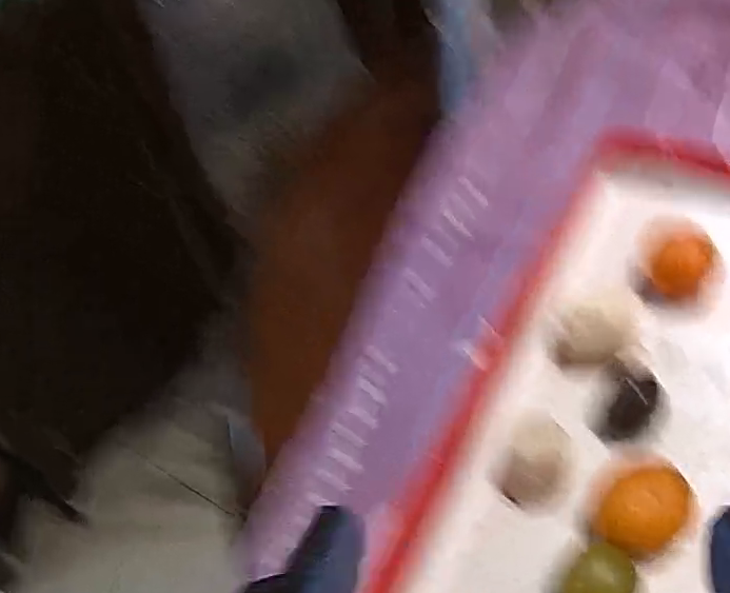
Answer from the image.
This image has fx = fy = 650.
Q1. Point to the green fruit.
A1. column 597, row 581

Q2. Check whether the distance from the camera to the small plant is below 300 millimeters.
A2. I can't answer that: there isn't a small plant in the photo.

